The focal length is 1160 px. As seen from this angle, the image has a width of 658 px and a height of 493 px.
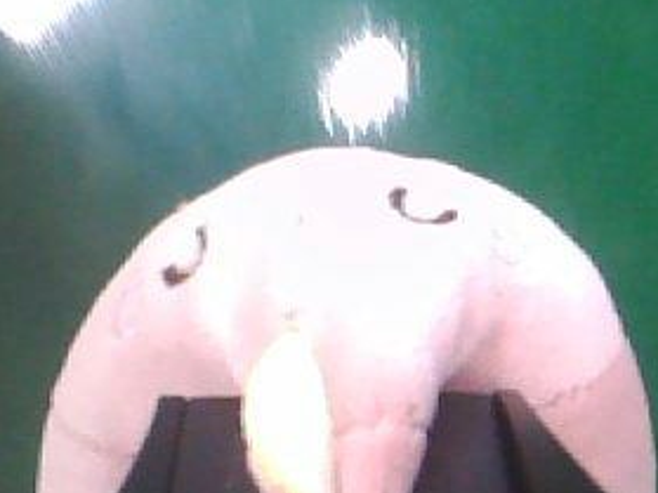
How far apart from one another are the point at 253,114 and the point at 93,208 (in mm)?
37

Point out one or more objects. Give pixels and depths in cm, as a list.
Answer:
- pinkish toy (338,267): 11.5 cm

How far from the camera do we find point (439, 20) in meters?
0.228

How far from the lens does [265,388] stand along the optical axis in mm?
101

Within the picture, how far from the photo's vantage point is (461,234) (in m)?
0.119

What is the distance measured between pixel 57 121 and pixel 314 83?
2.10 inches

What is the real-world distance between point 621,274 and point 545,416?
98 millimetres

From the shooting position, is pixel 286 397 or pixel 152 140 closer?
pixel 286 397

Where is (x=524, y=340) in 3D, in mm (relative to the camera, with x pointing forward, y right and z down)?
(118, 20, 10)

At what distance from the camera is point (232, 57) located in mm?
233

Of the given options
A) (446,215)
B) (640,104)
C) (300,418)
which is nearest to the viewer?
(300,418)

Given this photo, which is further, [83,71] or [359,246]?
[83,71]

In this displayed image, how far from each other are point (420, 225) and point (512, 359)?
16 millimetres

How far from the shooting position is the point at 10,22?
0.242m

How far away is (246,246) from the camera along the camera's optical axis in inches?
4.57

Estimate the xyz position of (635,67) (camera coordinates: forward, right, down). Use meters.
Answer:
(0.220, 0.058, -0.034)

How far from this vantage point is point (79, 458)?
0.125 meters

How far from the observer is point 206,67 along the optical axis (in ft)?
0.765
